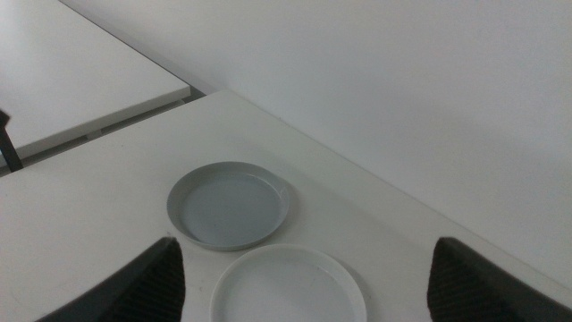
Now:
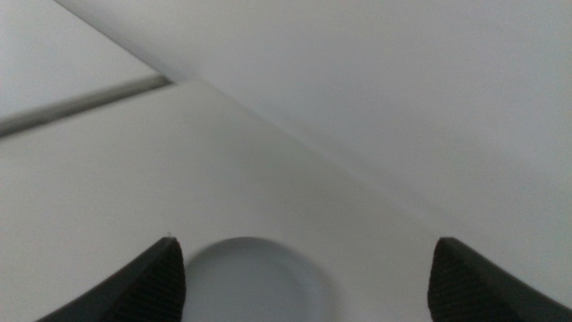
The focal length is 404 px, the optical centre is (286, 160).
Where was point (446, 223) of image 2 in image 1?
[481, 223]
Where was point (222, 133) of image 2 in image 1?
[252, 141]
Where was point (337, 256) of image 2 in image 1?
[371, 259]
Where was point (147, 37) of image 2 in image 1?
[176, 49]
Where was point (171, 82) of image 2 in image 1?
[202, 94]
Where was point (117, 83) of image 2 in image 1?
[150, 97]
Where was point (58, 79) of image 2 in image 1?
[95, 95]
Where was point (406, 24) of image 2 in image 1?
[431, 26]
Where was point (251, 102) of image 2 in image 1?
[279, 108]
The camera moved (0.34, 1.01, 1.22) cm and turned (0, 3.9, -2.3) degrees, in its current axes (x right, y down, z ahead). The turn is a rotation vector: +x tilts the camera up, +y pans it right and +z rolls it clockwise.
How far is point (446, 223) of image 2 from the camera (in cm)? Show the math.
Match in image 1: (481, 223)
Lens distortion: small
Corrected for the turn = (481, 223) rotated by (0, -3.9, 2.3) degrees = (446, 228)
Parallax in y = 228 - 223 = 5 px, too small to triangulate
Estimated depth ≈ 61.6 cm
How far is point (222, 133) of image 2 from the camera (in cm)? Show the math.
Match in image 1: (252, 141)
Lens distortion: small
Corrected for the turn = (252, 141) rotated by (0, -3.9, 2.3) degrees = (225, 139)
Parallax in y = 139 - 133 = 6 px, too small to triangulate
Estimated depth ≈ 73.0 cm
